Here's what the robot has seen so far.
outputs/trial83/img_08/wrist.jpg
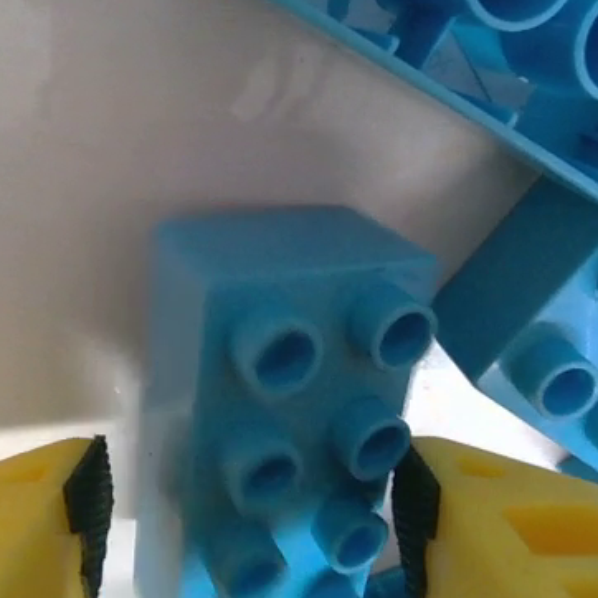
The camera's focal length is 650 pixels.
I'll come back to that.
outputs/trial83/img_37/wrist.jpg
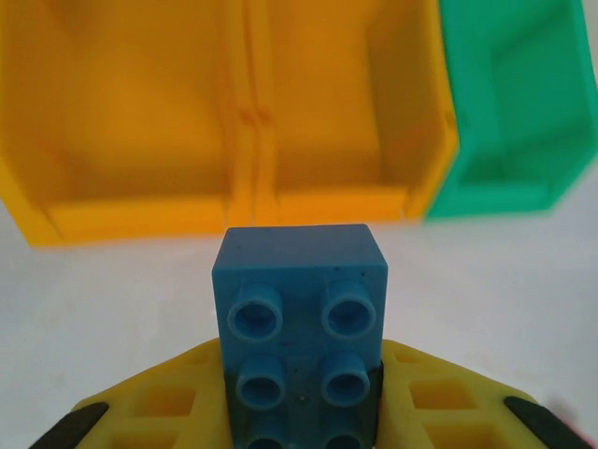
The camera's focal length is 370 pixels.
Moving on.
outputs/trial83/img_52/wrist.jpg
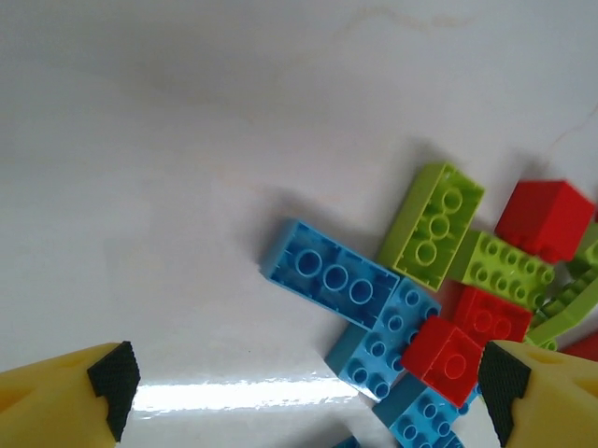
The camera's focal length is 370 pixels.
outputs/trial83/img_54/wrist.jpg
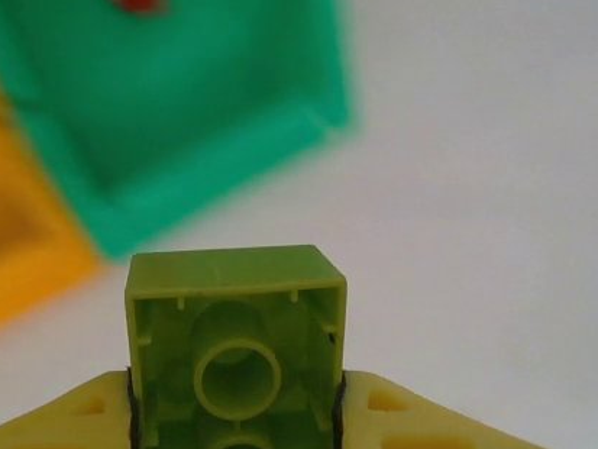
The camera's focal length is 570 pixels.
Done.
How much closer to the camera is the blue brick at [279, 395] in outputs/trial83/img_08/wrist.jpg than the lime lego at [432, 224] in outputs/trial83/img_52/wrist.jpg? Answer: 5 in
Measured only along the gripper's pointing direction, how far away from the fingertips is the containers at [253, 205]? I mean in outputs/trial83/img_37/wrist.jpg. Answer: 5 in
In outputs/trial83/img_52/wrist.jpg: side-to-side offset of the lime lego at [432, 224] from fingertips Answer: 3 in right
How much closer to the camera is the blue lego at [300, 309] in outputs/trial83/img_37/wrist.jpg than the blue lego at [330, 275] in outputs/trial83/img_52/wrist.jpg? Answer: 5 in
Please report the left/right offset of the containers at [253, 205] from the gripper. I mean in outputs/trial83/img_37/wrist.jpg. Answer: 1 in left
